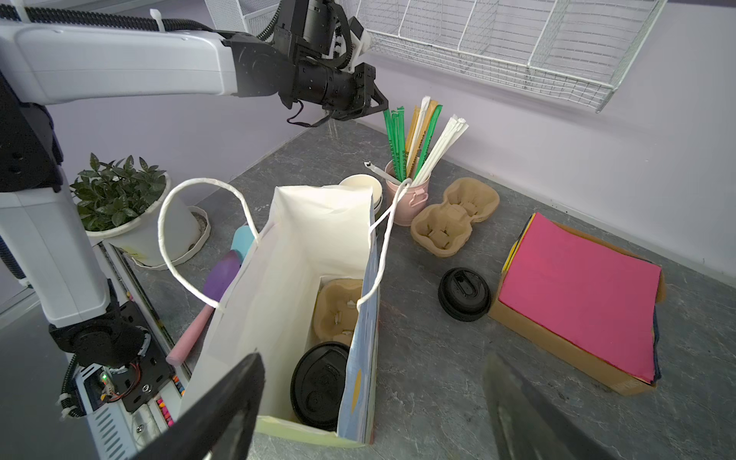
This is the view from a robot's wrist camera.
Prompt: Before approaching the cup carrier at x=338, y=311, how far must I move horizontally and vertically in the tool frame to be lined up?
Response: You'd move 2.2 inches to the left and 10.1 inches down.

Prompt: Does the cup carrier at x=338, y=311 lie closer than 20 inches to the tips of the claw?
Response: yes

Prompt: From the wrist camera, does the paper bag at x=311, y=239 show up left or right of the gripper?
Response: Easy: left.

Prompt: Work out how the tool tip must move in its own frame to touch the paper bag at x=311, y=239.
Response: The hand-frame displacement from the fingertips to the paper bag at x=311, y=239 is 3.2 inches to the left, 3.7 inches down and 9.8 inches forward.

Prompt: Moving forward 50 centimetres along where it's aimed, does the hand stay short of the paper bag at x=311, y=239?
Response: no

